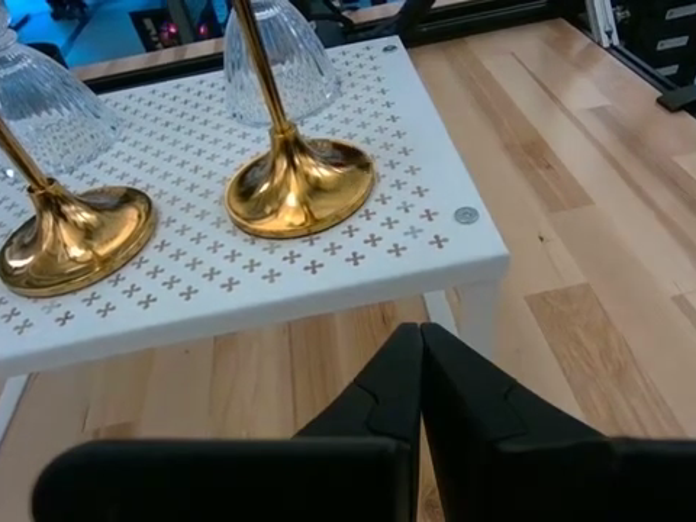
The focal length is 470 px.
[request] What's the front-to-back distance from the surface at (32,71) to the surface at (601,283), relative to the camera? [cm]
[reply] ~6.1 cm
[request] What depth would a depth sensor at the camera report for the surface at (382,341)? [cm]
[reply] ~33.8 cm
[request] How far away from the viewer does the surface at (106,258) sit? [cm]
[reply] ~20.5 cm
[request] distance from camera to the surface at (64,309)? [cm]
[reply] ~19.6 cm
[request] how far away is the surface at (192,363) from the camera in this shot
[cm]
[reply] ~35.5 cm
